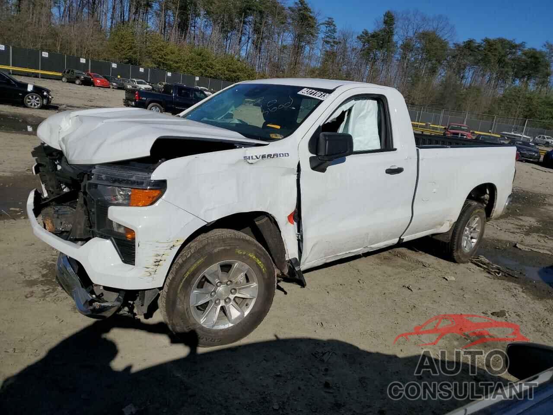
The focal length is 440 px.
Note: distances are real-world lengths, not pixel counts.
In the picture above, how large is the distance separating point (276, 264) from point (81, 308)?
1.50 m

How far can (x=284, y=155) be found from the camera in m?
3.43

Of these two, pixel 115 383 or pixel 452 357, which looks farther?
pixel 452 357

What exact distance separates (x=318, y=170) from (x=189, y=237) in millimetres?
1204

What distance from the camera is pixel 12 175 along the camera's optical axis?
304 inches

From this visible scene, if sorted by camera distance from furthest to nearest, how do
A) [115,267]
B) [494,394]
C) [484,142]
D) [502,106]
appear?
[502,106], [484,142], [115,267], [494,394]

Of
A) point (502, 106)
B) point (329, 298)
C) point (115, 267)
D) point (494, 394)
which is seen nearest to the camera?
point (494, 394)

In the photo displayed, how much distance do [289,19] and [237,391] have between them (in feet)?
246

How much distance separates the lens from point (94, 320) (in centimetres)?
358

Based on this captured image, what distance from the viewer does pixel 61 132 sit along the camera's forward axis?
348 centimetres

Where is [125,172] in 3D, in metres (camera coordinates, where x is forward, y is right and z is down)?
(2.83, -0.97, -0.23)

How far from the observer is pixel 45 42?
57625 millimetres

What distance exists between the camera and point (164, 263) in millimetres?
2896

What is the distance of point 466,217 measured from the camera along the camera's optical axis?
555 centimetres

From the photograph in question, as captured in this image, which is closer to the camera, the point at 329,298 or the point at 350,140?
the point at 350,140

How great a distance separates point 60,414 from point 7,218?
3932 millimetres

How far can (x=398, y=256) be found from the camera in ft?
19.8

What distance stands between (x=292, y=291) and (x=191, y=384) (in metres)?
1.76

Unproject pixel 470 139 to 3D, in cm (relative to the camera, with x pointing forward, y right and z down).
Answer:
(628, 276, -96)

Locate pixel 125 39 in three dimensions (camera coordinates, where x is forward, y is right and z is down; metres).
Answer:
(62.25, -21.38, -23.70)

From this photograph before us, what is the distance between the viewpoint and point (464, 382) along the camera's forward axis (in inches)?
132

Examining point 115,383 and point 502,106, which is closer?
point 115,383

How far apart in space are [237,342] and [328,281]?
164cm
